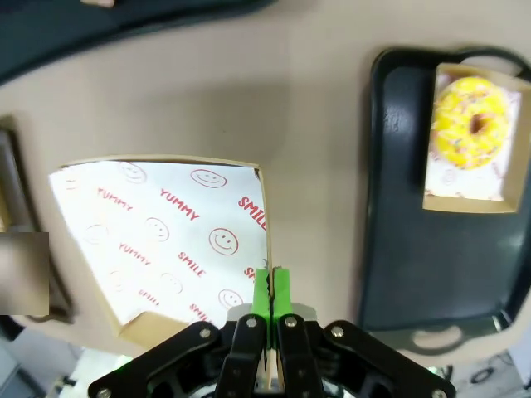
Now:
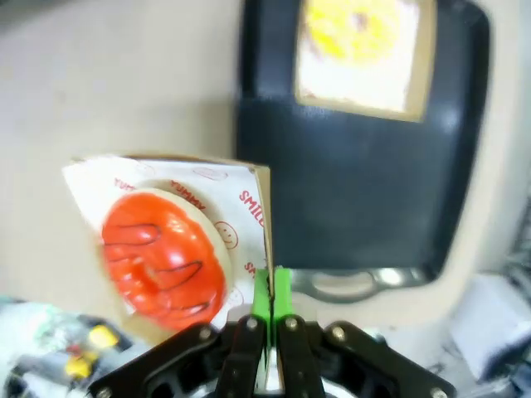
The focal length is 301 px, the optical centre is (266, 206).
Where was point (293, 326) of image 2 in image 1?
on the gripper
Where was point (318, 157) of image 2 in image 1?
[429, 243]
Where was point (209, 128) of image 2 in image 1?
[334, 224]
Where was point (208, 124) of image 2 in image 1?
[333, 220]
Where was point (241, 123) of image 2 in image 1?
[366, 220]
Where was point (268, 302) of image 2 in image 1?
on the gripper
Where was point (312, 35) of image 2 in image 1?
[440, 145]
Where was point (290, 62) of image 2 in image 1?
[412, 162]
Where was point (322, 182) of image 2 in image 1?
[430, 262]
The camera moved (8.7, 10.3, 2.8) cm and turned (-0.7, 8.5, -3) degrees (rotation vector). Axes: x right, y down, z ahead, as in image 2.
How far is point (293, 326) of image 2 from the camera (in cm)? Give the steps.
Same point in image 1: it moves with the camera, so can't triangulate
Depth by eye ≈ 9.9 cm
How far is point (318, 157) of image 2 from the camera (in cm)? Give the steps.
Same point in image 1: (429, 243)
Lens distortion: too large to triangulate
Depth by eye ≈ 32.1 cm
